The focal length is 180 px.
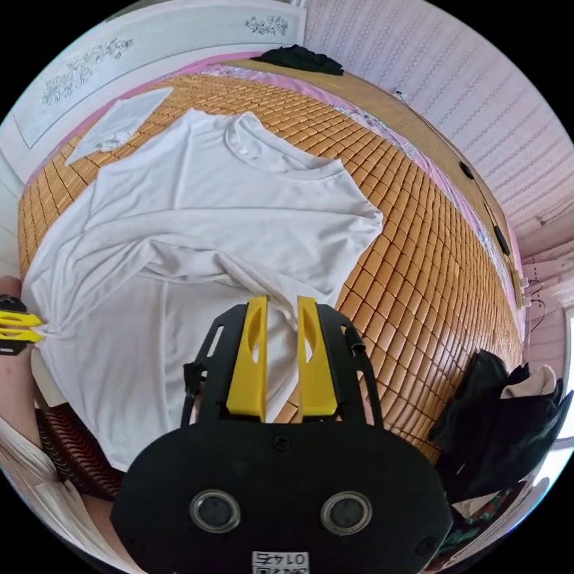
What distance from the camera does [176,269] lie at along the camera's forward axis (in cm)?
21.4

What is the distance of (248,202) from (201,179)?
0.320 ft

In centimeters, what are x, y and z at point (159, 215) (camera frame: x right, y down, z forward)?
(-19.0, -11.1, 22.7)

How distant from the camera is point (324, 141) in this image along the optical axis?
1.238 ft

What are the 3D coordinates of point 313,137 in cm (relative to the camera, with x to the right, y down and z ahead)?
(6.8, -37.1, 37.3)

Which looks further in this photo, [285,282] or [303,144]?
[303,144]

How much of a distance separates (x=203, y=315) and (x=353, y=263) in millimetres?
228

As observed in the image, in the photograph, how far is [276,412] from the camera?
19.3 centimetres

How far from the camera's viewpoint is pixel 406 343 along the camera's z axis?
0.27 metres

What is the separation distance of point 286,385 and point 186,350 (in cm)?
12.9

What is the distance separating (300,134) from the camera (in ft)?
1.20

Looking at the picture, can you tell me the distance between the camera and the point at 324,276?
25.8cm

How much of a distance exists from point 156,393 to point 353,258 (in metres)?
0.33

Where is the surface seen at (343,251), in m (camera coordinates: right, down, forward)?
(0.087, -0.056, 0.276)

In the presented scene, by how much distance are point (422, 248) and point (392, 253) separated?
0.345 feet

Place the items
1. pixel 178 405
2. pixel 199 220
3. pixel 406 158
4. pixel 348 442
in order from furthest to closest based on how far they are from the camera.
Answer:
pixel 406 158 → pixel 199 220 → pixel 178 405 → pixel 348 442

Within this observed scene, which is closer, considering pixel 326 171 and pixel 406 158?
pixel 326 171

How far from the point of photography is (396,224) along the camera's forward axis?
1.118ft

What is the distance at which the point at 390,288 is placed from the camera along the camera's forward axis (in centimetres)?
29.5

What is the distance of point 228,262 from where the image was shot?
23.3cm

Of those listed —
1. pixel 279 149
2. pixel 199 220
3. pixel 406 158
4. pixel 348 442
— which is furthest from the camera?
pixel 406 158

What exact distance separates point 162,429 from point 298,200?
385 mm

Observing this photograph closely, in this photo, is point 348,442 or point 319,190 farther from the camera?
point 319,190
